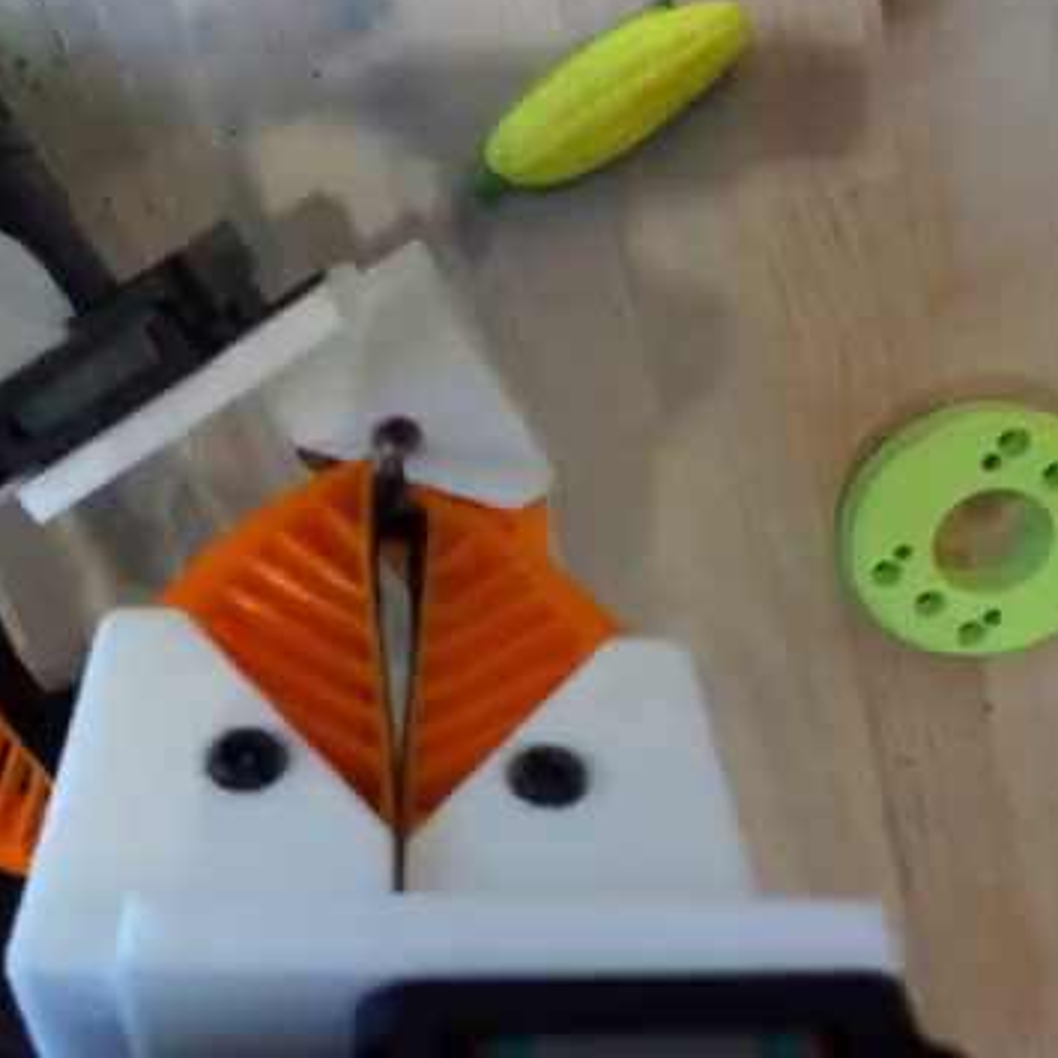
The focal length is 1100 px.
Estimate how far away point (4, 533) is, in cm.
42.4
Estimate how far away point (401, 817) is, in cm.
14.4
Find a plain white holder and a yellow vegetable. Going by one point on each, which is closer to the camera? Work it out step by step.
Plain white holder: pixel (428, 339), depth ≈ 20.6 cm
Yellow vegetable: pixel (614, 91), depth ≈ 32.0 cm
Comparison: 20.6 < 32.0
Closer to the camera: plain white holder
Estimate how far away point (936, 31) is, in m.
0.332
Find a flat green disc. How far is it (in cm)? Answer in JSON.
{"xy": [981, 527], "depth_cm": 38.0}
